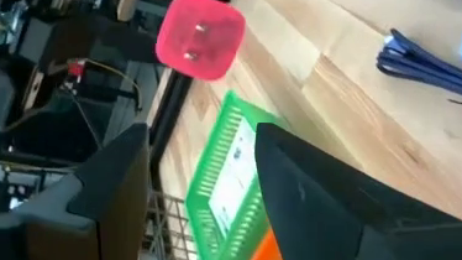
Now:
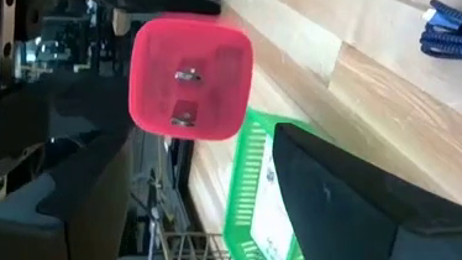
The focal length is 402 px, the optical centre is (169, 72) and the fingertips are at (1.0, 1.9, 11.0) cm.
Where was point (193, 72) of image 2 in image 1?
[205, 28]
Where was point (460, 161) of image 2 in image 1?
[385, 155]
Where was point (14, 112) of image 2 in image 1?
[69, 32]
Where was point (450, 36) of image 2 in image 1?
[398, 57]
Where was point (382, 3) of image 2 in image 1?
[358, 27]
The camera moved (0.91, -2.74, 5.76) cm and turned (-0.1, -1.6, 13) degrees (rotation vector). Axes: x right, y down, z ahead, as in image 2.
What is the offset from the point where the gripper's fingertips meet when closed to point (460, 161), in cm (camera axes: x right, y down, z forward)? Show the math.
Match in image 1: (385, 155)
Lens distortion: small
With the camera's turn undone = (385, 155) rotated by (0.1, 1.6, -13) degrees = (413, 103)
Parallax in y = 103 - 161 = -58 px
Pixels from centre = 103 - 72 = 31 px
Depth = (focal length * move down - pixels from centre * move ahead) / parallax = (402 * (-2.74) - 31 * 5.76) / (-58) = (-1101.48 - 178.56) / (-58) = -1280.04 / (-58) = 22.1 cm
Right of the camera: about 16.2 cm
Down from the camera: about 4.9 cm
Offset = (right, down, depth) - fingertips = (16.2, 4.9, 22.1) - (1.0, 1.9, 11.0) = (15.2, 3.0, 11.1) cm
Would the fingertips close on that exact spot? no
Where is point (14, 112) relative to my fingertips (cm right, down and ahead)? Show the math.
Match in image 1: (69, 32)
Lens distortion: small
With the camera's turn undone = (69, 32) rotated by (0.1, 1.6, -13) degrees = (74, 54)
Parallax in x = 74 - 14 = 60 px
Pixels from centre = 74 - 169 = -95 px
Depth = (focal length * move right - pixels from centre * move ahead) / parallax = (402 * 0.91 - (-95) * 5.76) / 60 = (365.82 - (-547.2)) / 60 = 913.02 / 60 = 15.2 cm
Right of the camera = (x - centre x) * depth / focal length = (14 - 169) * 15.2 / 402 = -5.9 cm
Down from the camera = (y - centre y) * depth / focal length = (112 - 72) * 15.2 / 402 = 1.5 cm
Offset = (right, down, depth) - fingertips = (-5.9, 1.5, 15.2) - (1.0, 1.9, 11.0) = (-6.9, -0.4, 4.2) cm
Would the fingertips close on that exact spot? no
